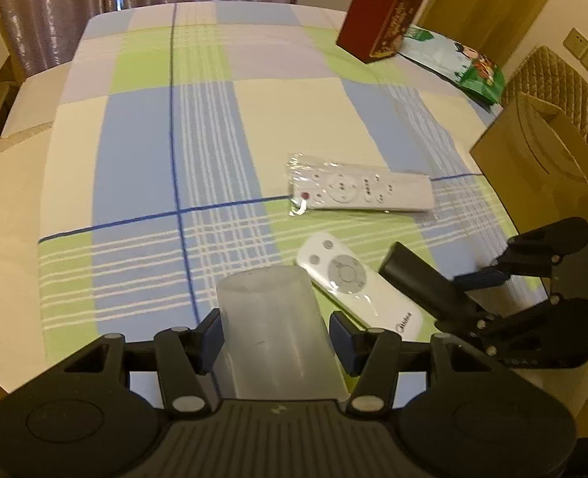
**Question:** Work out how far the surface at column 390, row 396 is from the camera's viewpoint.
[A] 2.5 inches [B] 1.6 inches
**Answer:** A

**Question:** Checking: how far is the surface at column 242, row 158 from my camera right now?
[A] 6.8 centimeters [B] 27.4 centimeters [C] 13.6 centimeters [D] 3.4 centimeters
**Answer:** B

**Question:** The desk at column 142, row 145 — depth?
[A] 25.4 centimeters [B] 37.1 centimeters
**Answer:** A

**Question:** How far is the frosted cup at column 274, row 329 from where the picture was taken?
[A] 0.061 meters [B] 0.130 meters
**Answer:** B

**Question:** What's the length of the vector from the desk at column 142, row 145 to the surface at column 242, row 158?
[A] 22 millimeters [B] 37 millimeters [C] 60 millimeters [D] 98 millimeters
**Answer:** D

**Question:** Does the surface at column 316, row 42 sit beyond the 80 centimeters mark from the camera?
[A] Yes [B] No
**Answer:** B

